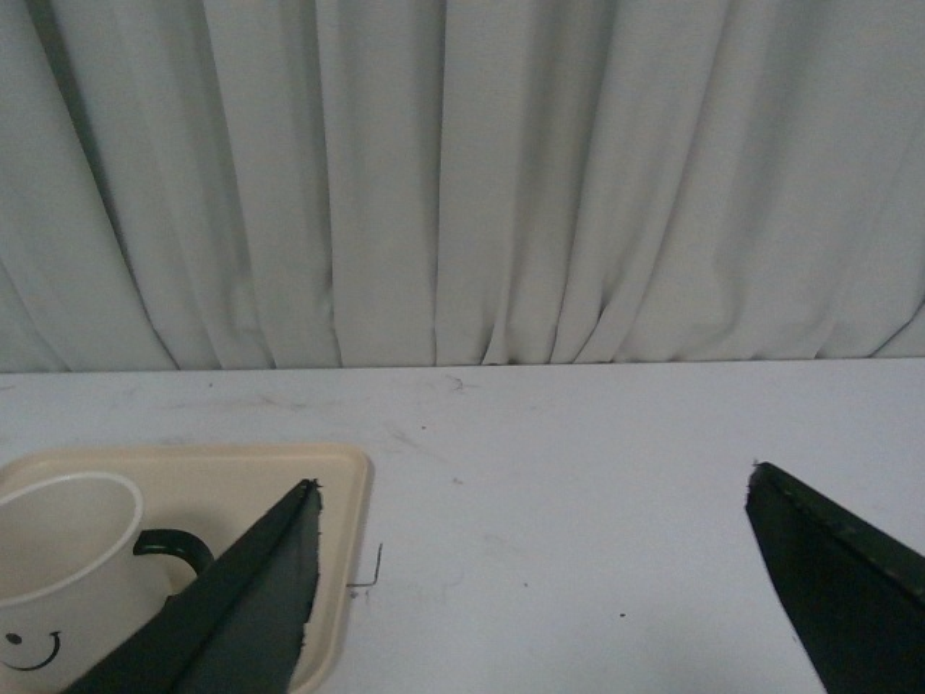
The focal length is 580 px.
Q1. The distance from the gripper fingertips to the mug is what?
Options: 425 millimetres | 293 millimetres
A1. 293 millimetres

Q2. From the end effector's own viewpoint, up or down to point at the handle?
Options: up | down
A2. down

Q3. How far forward must the end effector still travel before its fingertips draw level with the handle?
Options: 40 millimetres | 77 millimetres | 150 millimetres | 290 millimetres
A3. 150 millimetres

Q4. Which way should I jog the tool to line it up with the handle, left or right?
Options: left | right
A4. left

